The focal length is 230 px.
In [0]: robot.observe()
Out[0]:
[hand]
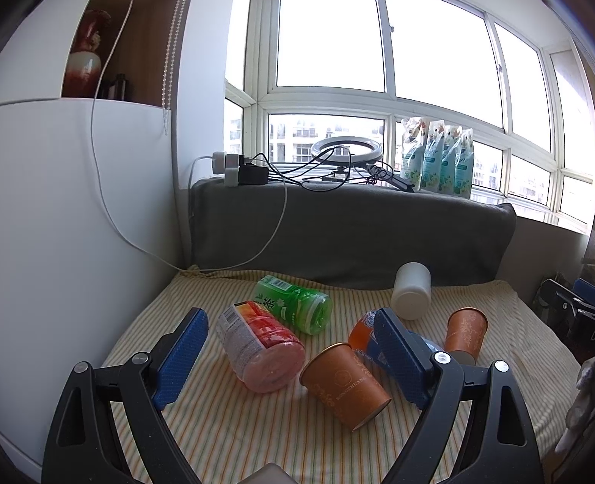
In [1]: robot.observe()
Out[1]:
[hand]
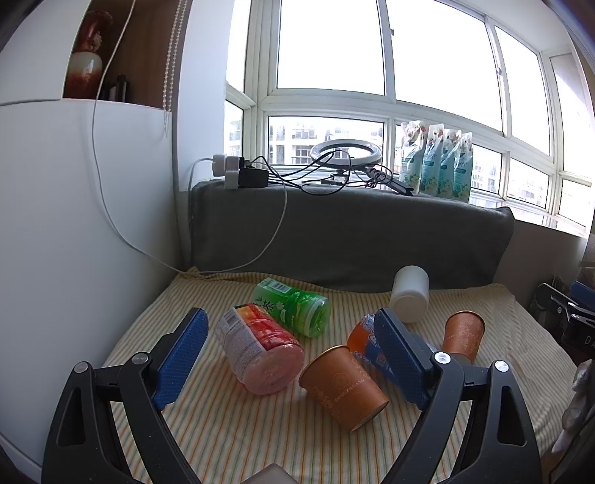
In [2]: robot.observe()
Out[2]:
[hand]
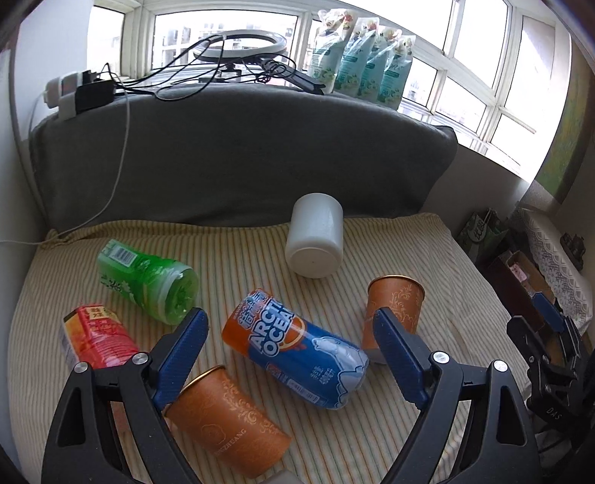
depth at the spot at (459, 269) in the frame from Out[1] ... 47.6 cm
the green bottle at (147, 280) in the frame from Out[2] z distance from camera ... 18.4 cm
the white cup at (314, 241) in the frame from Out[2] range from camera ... 25.7 cm
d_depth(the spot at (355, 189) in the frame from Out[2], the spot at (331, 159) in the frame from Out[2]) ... 5.5 cm
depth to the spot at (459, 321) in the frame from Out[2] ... 27.7 cm
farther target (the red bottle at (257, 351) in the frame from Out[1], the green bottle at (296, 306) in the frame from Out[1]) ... The green bottle
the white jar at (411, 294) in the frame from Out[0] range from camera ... 33.7 cm
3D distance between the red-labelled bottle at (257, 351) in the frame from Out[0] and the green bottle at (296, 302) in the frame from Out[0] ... 12.4 cm
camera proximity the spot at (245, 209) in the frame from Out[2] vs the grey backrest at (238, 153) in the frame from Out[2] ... The grey backrest at (238, 153) in the frame from Out[2]
